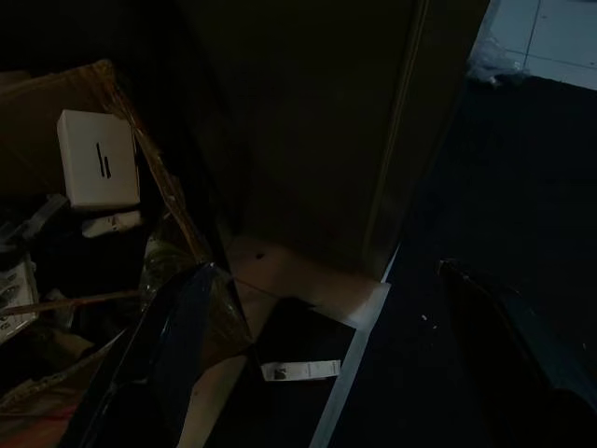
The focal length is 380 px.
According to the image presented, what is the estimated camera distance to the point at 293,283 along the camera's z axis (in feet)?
2.80

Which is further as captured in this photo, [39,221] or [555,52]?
[555,52]

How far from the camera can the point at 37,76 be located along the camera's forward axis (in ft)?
1.38

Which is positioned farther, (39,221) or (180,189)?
(39,221)

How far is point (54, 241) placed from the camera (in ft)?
1.33

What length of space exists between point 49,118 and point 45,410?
0.31 metres

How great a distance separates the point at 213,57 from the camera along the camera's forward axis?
19.67 inches

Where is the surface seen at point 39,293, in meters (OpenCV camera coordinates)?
(-0.256, 0.072, 0.368)

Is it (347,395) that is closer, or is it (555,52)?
(347,395)

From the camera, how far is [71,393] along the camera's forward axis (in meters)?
0.28

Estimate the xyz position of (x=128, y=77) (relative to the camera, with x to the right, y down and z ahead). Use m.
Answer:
(-0.195, -0.161, 0.425)

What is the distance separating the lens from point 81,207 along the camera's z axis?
1.351 feet

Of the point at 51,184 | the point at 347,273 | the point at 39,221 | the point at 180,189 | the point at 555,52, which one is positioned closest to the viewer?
the point at 180,189

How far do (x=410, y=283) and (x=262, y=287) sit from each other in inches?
13.10

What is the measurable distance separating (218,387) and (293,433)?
171 millimetres

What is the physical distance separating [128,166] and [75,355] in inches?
8.06

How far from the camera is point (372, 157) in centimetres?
52.4

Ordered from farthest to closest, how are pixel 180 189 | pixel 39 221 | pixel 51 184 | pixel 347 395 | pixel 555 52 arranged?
pixel 555 52 > pixel 347 395 > pixel 51 184 > pixel 39 221 > pixel 180 189

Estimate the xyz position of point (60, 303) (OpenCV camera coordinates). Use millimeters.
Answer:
(-218, 76, 340)

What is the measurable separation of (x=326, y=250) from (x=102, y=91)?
0.52 metres

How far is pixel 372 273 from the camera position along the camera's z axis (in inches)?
32.35

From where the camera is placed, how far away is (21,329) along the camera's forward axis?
1.091 feet

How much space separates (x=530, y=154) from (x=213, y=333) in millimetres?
1020
